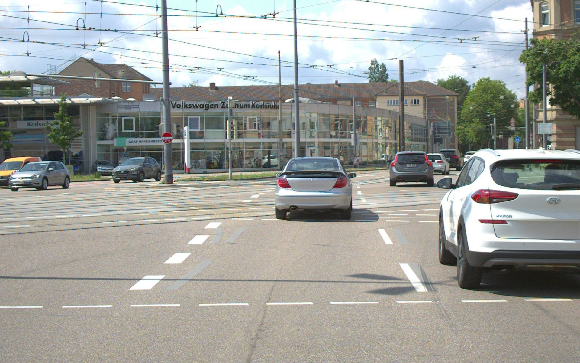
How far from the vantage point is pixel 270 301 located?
36.4ft

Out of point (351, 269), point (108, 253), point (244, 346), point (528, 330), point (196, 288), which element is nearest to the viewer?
point (244, 346)

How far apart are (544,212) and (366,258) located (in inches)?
202

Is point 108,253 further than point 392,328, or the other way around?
point 108,253

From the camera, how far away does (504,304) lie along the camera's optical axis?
10.9 m

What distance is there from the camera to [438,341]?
8.67m

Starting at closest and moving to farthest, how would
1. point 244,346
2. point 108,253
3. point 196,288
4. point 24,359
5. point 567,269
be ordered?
point 24,359 < point 244,346 < point 567,269 < point 196,288 < point 108,253

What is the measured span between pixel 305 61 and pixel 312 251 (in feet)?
198

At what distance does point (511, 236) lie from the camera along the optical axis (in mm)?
11003

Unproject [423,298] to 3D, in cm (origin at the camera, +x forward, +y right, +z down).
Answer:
(1130, 148, 131)

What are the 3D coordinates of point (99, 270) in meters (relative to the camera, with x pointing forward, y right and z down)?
(14.14, -2.58, 1.26)

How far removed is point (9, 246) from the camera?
17.3 meters

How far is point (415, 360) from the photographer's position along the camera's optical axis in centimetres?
788

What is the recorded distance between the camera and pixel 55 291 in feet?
39.2

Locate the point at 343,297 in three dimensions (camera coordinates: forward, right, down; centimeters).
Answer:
(1141, 61, 131)

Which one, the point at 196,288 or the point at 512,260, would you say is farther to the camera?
the point at 196,288

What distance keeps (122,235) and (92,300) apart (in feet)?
26.6

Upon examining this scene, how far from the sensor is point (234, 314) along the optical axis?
10266mm

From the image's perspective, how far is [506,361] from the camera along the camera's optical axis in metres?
7.88

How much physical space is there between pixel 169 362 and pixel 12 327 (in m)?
2.27

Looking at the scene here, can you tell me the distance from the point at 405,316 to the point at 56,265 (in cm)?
638

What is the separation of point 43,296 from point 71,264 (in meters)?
3.17

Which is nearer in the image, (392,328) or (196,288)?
(392,328)
